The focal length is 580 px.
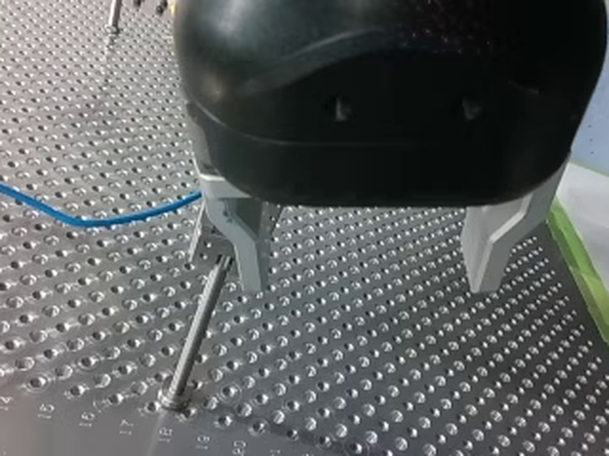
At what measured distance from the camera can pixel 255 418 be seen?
1.096 feet

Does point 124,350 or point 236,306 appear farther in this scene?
point 236,306

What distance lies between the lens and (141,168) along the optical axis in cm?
49.4

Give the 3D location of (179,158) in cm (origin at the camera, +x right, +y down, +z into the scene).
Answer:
(-11.2, -6.3, 52.7)

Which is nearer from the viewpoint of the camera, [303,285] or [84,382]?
[84,382]

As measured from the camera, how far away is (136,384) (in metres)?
0.33

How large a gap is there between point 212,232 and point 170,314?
0.465 feet

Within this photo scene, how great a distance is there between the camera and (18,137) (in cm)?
46.8

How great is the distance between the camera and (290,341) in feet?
1.29

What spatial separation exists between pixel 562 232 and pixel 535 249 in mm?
75

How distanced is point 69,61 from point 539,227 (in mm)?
542

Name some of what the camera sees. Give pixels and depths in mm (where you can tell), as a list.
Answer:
- blue cable (56, 213)
- thin metal post (198, 329): 295 mm

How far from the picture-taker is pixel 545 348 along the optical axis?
0.48m

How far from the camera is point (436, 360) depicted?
431mm

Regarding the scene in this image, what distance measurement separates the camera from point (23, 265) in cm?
36.7

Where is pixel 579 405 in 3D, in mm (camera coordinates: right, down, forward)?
(212, 137, 439)

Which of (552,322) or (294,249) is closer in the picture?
(294,249)

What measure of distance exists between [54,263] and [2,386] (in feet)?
0.32
